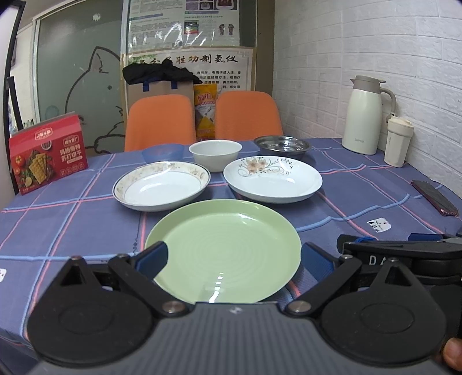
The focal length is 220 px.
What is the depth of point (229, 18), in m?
1.142
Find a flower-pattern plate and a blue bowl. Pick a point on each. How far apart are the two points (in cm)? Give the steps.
Flower-pattern plate: pixel (273, 179), depth ≈ 42.3 cm
Blue bowl: pixel (163, 152), depth ≈ 46.8 cm
Difference in the image plane ≈ 25.0 cm
Depth difference = 46.8 − 42.3 = 4.5 cm
Straight-line distance = √(difference in the image plane² + depth difference²) = √(25.0² + 4.5²) = 25.4 cm
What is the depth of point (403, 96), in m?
0.497
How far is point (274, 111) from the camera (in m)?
1.115
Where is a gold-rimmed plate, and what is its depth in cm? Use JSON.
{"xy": [161, 189], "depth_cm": 37.7}
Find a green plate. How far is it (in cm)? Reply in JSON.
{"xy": [224, 249], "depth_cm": 25.2}
